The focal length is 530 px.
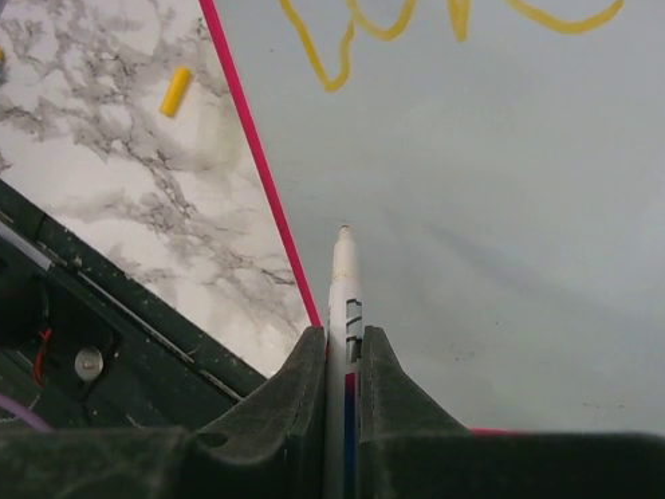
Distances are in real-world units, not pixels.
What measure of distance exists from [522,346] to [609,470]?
247mm

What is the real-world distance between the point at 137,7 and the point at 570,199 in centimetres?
45.2

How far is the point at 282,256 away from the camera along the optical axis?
403 millimetres

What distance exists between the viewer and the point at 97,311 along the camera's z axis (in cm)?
46.5

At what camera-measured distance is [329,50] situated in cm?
20.0

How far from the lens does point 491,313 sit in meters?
0.252

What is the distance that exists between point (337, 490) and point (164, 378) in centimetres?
36.5

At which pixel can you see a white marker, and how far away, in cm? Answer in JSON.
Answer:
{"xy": [342, 281], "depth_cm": 15.7}

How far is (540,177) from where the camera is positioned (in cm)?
20.3

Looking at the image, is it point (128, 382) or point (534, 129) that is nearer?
point (534, 129)

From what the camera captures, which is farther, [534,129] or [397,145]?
[397,145]

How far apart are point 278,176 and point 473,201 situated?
0.289ft

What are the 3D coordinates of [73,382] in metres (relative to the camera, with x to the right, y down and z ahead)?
(-0.222, 0.115, 0.462)

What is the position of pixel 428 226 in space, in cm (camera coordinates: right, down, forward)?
(4.3, -1.0, 23.3)

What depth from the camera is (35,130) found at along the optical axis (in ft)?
1.751

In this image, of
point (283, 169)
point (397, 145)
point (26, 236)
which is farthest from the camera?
point (26, 236)

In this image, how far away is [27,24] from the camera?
56.1cm

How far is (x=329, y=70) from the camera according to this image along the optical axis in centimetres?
20.5
